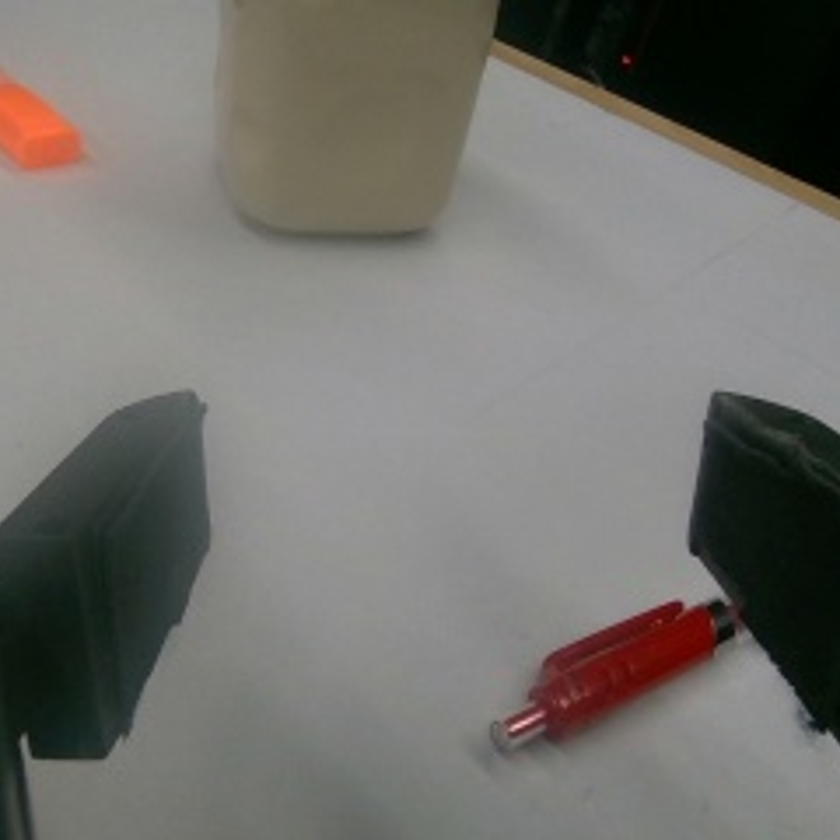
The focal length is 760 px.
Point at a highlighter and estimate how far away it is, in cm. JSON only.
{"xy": [12, 117], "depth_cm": 27.3}
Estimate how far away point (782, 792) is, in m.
0.150
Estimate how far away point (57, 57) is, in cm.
35.1
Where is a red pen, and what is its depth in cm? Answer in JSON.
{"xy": [617, 663], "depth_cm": 15.3}
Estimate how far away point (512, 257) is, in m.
0.291
